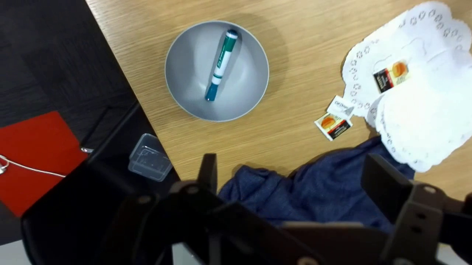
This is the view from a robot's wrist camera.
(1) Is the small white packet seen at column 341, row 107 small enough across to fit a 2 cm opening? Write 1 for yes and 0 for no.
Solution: 0
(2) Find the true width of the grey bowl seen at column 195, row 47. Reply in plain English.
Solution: Edge to edge, the grey bowl seen at column 195, row 47 spans 6.7 in.
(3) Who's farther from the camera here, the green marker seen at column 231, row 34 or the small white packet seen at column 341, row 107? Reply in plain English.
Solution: Depth comparison of the green marker seen at column 231, row 34 and the small white packet seen at column 341, row 107: the farther is the small white packet.
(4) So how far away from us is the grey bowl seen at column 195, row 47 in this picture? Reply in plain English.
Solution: The distance between the lens and the grey bowl seen at column 195, row 47 is 18.8 in.
